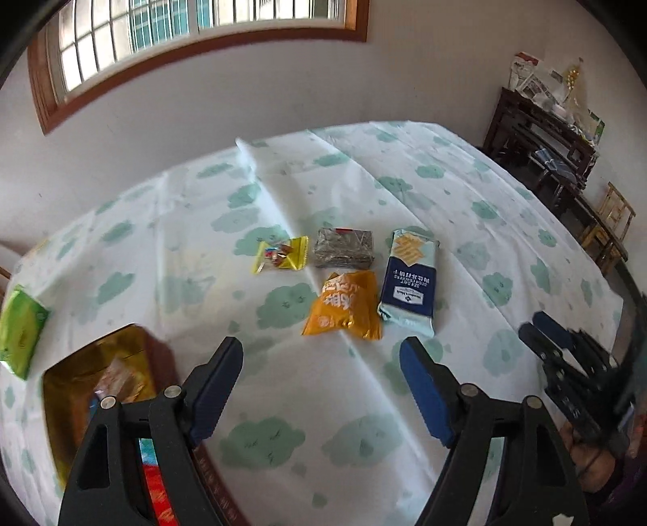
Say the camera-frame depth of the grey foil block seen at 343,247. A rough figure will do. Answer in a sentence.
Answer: Seen from the camera, the grey foil block seen at 343,247 lies at a depth of 25 cm.
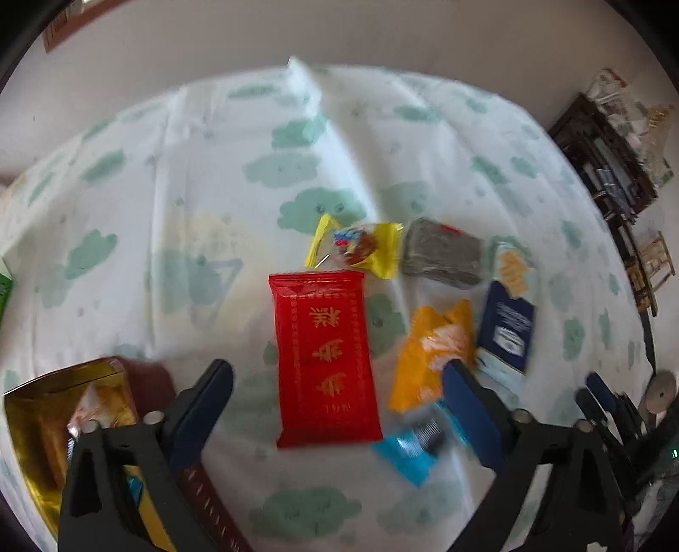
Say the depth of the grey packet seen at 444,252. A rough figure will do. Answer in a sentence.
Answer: Seen from the camera, the grey packet seen at 444,252 lies at a depth of 17 cm.
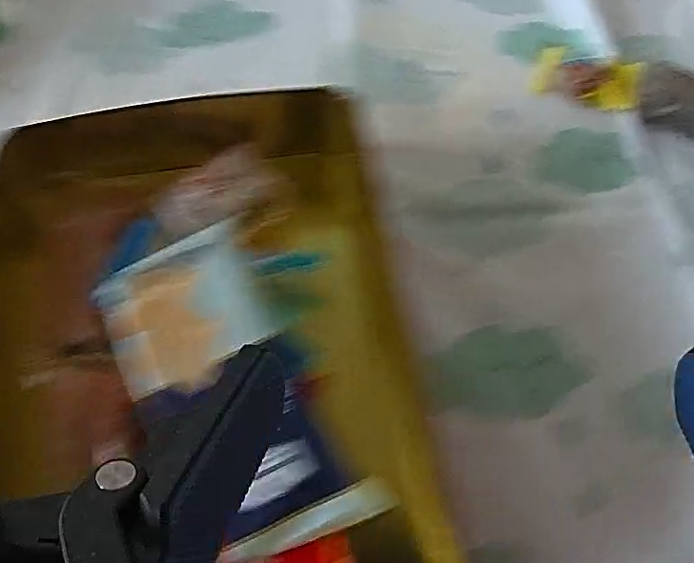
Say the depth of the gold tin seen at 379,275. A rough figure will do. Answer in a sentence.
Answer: Seen from the camera, the gold tin seen at 379,275 lies at a depth of 23 cm.
